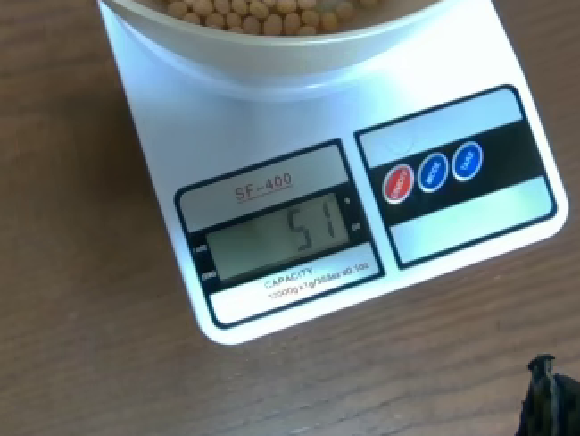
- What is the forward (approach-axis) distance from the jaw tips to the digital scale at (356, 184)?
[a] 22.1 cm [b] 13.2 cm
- b
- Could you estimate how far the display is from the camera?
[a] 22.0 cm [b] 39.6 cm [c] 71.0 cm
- a
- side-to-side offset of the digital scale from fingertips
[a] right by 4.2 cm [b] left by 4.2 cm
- a
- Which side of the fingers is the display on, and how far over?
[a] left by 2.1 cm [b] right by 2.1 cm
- b
